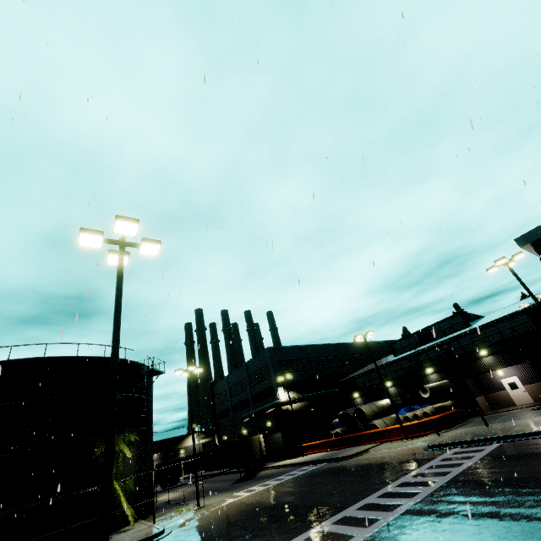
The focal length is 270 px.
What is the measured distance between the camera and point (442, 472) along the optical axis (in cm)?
1291

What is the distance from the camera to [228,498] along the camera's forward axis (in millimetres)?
21391

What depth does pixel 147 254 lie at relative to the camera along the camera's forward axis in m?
9.95

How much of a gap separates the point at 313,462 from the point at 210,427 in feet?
199

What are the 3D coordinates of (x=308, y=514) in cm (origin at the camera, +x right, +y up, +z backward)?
(174, -1104, -1224)

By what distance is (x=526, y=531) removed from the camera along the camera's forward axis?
6.58 m

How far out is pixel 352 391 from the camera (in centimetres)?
4062

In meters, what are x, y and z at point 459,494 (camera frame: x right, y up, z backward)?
(6.91, -8.18, -9.89)

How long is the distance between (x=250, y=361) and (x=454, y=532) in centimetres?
4184

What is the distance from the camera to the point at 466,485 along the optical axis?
414 inches

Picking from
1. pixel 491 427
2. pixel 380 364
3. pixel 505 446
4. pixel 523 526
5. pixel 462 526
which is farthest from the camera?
pixel 380 364

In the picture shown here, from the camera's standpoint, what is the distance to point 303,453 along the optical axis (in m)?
34.7

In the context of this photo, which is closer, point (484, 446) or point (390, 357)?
point (484, 446)

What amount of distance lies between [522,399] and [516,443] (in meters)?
17.3

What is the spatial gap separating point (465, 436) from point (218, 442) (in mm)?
47310

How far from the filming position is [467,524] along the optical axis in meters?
7.63

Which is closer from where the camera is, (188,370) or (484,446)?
(484,446)

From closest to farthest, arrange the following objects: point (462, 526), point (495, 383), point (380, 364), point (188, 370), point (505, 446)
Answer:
point (462, 526)
point (505, 446)
point (188, 370)
point (495, 383)
point (380, 364)

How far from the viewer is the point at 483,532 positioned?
23.1ft

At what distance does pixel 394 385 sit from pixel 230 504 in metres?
25.2

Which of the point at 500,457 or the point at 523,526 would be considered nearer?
the point at 523,526

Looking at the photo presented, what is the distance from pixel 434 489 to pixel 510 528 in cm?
488

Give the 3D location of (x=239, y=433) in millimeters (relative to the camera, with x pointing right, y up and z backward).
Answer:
(-5446, -28725, -47750)
